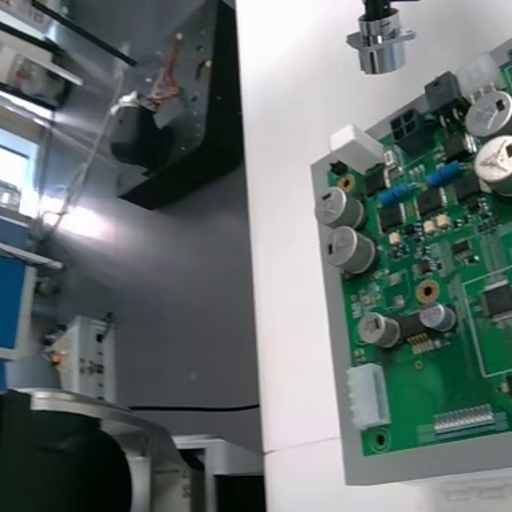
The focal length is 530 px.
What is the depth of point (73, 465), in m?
0.42
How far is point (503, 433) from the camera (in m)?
0.17
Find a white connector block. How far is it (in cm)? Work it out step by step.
Position in the image: (354, 148)
Edges: (346, 164), (366, 133)
Span in the image = sqrt((366 - 346)**2 + (164 - 133)**2) = 37 px
Actual span ~ 1.6 cm
Distance from the camera = focal length * actual span / span in the image = 530 * 1.6 / 37 = 22.9 cm
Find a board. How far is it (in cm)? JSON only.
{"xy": [495, 369], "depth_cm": 18.1}
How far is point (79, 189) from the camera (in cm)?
282.9
